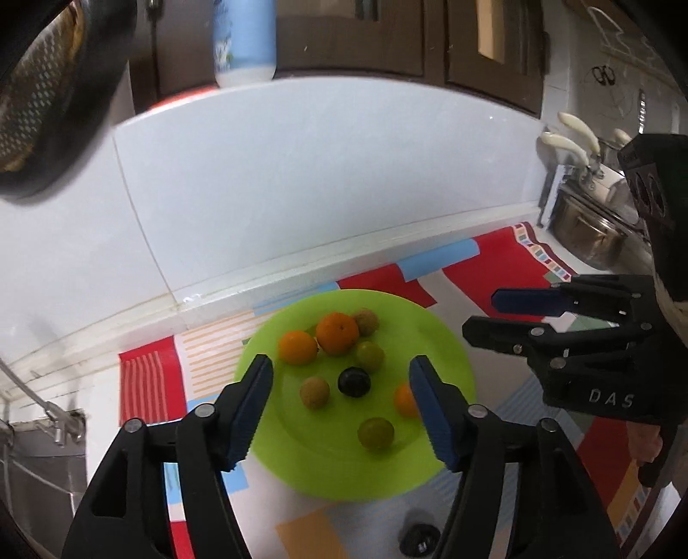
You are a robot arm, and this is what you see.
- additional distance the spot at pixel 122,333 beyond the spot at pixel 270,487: 63mm.
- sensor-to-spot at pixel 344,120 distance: 215mm.
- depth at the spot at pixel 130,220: 179mm.
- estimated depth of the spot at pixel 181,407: 208mm.
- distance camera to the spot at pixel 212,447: 63mm.
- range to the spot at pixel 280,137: 203mm.
